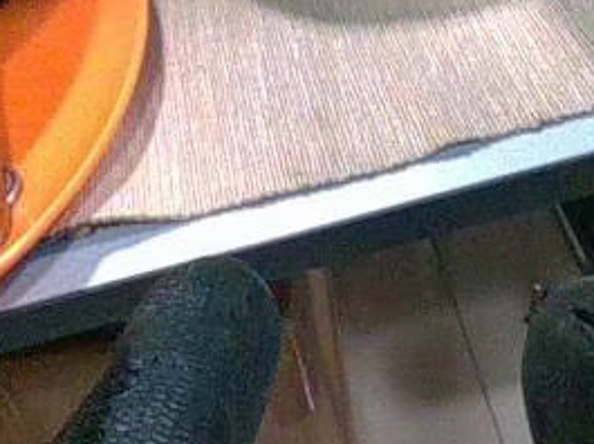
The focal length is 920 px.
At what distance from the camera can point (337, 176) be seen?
0.243m

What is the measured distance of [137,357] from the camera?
0.253 feet

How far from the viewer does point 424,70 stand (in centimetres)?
26.4

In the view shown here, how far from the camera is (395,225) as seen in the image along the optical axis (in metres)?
0.240

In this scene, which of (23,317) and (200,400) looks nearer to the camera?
(200,400)

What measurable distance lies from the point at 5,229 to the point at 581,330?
7.13 inches

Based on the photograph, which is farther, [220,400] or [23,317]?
[23,317]

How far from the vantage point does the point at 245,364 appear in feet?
0.280

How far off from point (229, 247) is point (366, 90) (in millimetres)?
63

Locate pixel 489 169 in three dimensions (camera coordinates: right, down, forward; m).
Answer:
(0.050, -0.013, 0.237)

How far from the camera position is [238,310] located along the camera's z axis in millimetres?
89

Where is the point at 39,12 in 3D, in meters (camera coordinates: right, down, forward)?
(-0.086, -0.070, 0.310)

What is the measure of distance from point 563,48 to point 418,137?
52 mm

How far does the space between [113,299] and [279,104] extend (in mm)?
74

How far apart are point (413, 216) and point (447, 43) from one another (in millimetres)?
61

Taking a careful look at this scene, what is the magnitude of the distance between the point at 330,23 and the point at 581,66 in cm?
7.9

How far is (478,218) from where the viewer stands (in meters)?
0.243

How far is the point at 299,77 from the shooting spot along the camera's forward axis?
27.4cm

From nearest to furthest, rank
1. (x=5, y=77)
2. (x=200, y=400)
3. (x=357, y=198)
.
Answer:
(x=200, y=400), (x=357, y=198), (x=5, y=77)

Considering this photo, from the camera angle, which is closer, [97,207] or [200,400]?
[200,400]

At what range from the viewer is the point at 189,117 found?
27.1cm

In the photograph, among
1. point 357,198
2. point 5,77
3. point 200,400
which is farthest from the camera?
point 5,77

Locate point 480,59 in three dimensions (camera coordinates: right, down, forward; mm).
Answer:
(53, -47, 263)
